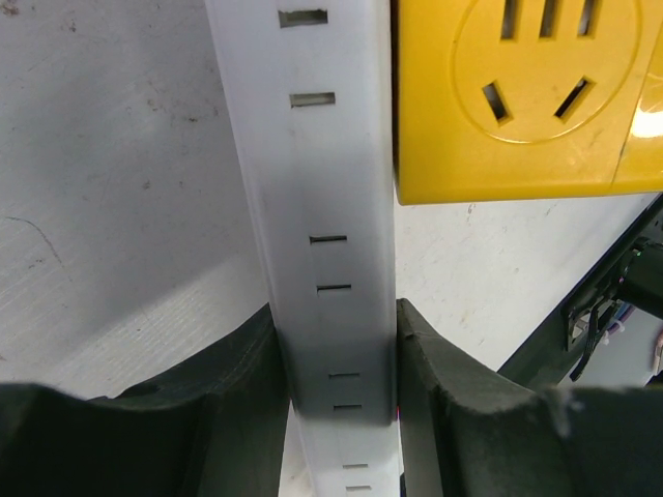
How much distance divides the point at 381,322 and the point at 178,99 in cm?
8.8

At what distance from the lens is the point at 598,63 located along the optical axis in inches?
3.04

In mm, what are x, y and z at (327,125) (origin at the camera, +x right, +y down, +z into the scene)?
(0, -23, 84)

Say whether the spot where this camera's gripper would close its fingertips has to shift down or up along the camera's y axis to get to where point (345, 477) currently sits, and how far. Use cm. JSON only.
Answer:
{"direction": "down", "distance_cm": 5.4}

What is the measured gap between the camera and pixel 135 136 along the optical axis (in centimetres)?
13.2

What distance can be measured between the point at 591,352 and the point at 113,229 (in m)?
0.490

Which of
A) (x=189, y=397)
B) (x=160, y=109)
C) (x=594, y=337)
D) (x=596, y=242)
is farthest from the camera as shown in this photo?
(x=594, y=337)

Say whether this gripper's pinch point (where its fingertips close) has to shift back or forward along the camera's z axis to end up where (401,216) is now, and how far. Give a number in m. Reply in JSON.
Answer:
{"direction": "forward", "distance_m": 0.063}

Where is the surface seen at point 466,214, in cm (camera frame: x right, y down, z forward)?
(7.5, -1.8, 24.2)

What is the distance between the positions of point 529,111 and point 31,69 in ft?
0.380

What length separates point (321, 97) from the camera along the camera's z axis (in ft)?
0.269

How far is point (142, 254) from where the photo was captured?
0.483ft

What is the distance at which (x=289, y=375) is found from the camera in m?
0.120

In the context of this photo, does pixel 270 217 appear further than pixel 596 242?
No

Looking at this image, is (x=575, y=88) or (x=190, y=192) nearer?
(x=575, y=88)

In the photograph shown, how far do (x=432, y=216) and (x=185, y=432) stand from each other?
0.609ft

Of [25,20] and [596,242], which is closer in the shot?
[25,20]

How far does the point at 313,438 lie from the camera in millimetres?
132

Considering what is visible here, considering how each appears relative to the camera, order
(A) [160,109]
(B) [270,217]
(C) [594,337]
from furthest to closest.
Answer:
(C) [594,337] → (A) [160,109] → (B) [270,217]

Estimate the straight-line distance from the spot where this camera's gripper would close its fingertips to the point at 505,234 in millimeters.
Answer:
165

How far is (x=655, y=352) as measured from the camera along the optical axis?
2.375ft

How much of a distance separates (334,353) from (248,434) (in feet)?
0.110

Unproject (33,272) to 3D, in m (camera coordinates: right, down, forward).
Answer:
(-0.084, 0.007, 0.132)

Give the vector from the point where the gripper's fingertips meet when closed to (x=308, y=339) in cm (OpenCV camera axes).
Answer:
(-1.0, 0.4, -3.7)

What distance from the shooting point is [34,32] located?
111mm

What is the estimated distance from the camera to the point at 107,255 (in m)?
0.141
